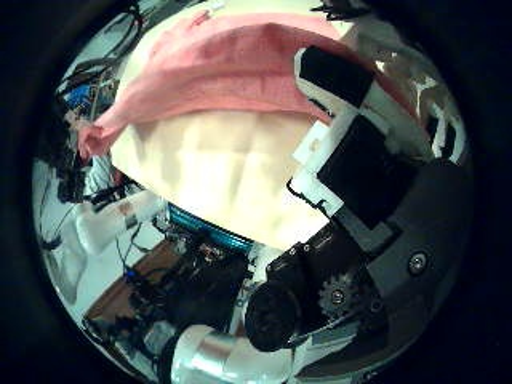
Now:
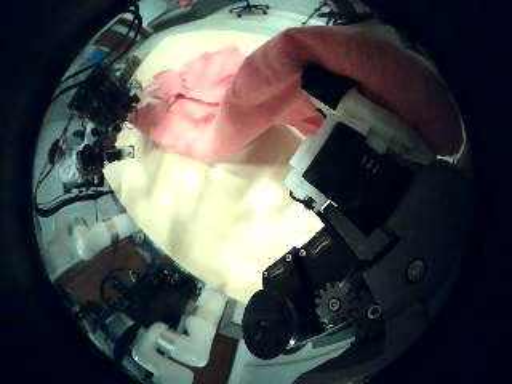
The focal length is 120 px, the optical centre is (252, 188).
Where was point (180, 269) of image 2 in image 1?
[221, 240]
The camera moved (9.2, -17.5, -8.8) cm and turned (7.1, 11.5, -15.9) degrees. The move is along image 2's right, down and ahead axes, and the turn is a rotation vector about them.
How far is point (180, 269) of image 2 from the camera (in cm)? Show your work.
Same point in image 1: (221, 240)
Lens distortion: too large to triangulate
Depth by eye ≈ 39.7 cm
